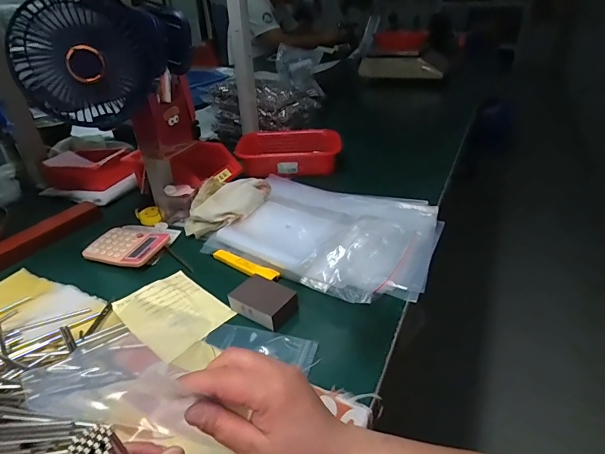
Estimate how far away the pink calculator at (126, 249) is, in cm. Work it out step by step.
Edge pixels: (82, 254), (170, 236)
Actual span ~ 14.0 cm
Span in the image = sqrt((170 - 82)**2 + (254 - 236)**2) = 90 px
Focal length ~ 390 px
Depth = focal length * actual span / span in the image = 390 * 14.0 / 90 = 60.7 cm
